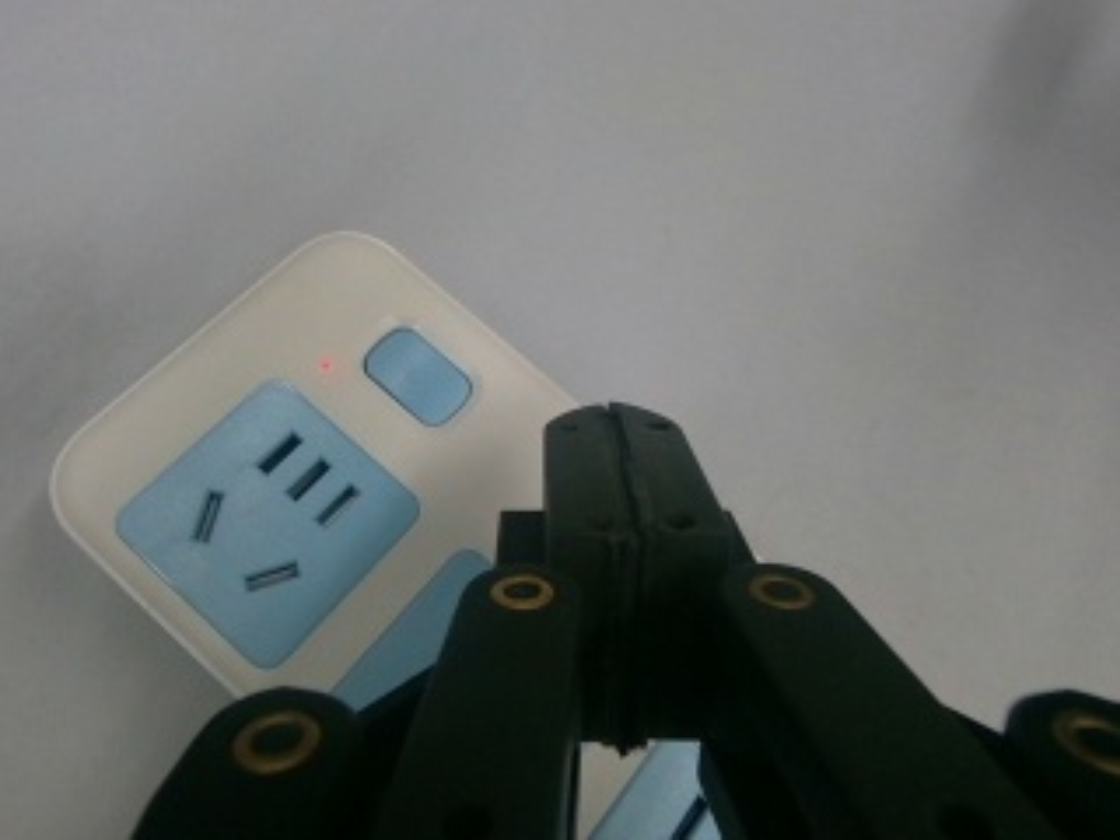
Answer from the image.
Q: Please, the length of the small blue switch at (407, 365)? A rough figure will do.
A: 19 mm.
